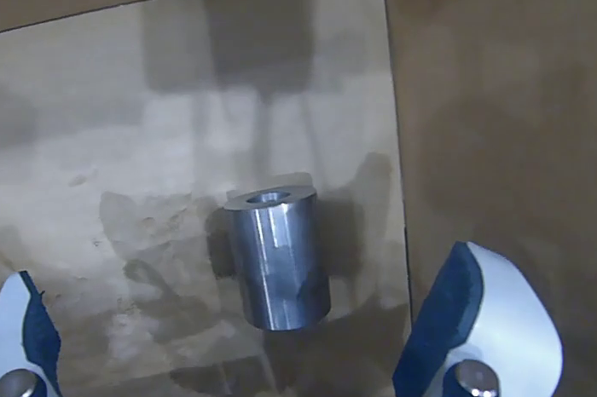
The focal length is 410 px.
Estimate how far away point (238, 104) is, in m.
0.178
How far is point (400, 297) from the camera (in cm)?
20.4
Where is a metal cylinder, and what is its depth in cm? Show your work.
Position in the image: (275, 260)
Endpoints: (267, 188), (293, 330)
Size in pixels = √((293 − 267)² + (330 − 188)²) = 144 px
Real size ≈ 5.9 cm
Distance from the camera = focal length × real size / size in pixels = 410 × 5.9 / 144 = 16.8 cm
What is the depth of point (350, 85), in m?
0.178
